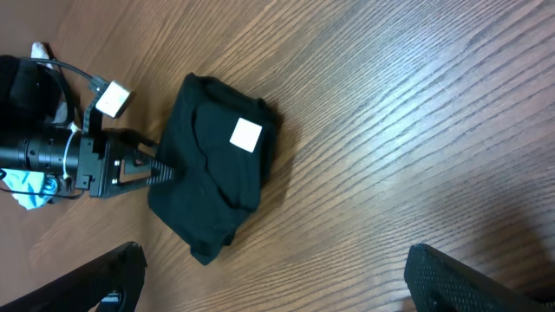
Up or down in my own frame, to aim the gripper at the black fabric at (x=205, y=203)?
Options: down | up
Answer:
down
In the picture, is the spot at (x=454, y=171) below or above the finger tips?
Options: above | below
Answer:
above
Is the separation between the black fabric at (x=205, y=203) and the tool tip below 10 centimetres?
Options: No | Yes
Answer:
No
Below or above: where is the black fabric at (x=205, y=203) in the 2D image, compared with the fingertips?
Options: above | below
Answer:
above
